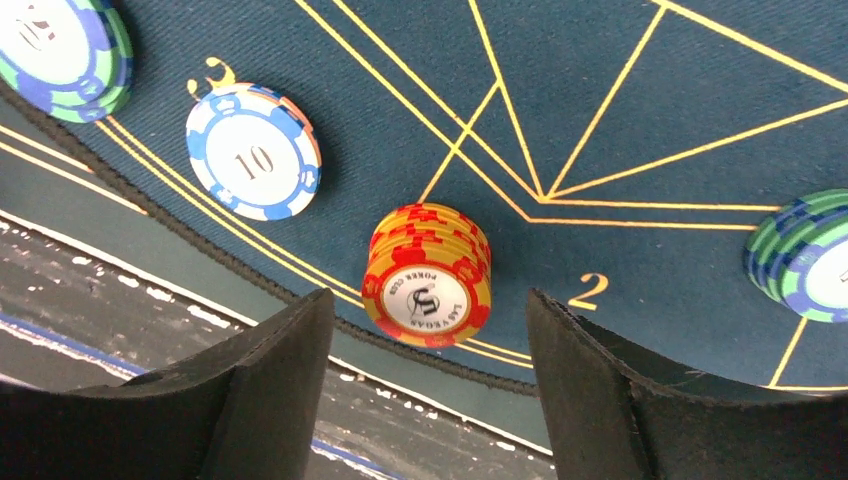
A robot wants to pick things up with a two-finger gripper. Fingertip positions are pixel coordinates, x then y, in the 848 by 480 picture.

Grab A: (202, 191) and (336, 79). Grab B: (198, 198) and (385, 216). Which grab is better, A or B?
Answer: A

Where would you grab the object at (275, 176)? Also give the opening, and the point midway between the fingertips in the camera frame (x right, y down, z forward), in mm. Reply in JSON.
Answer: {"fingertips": [[184, 60], [338, 218]], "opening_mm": 64, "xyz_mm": [-52, -31, 136]}

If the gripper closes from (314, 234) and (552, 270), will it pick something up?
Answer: Yes

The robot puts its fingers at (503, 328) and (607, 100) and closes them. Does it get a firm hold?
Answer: No

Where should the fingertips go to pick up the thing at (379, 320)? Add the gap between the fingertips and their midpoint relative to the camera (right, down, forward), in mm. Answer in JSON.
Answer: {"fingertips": [[340, 242], [520, 279]], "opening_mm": 63, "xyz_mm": [0, 5, 150]}

